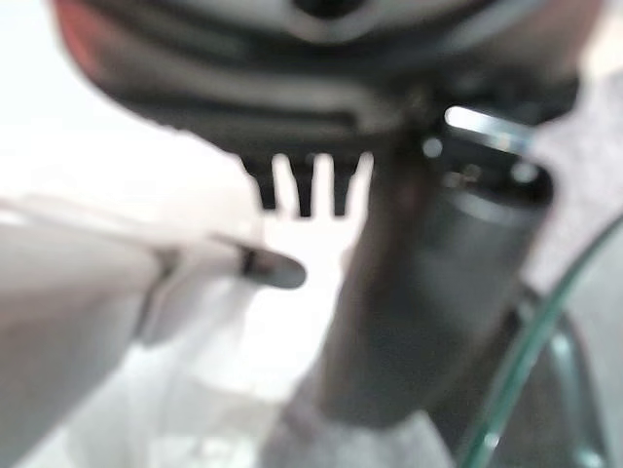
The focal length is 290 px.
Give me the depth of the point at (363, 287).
7.1cm
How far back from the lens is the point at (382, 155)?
6.5cm
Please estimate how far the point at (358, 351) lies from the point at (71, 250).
11.3cm
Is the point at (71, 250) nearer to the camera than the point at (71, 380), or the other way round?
the point at (71, 380)
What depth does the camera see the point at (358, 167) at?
14.2cm
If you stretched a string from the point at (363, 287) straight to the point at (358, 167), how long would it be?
8.6cm
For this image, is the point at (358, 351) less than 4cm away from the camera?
no
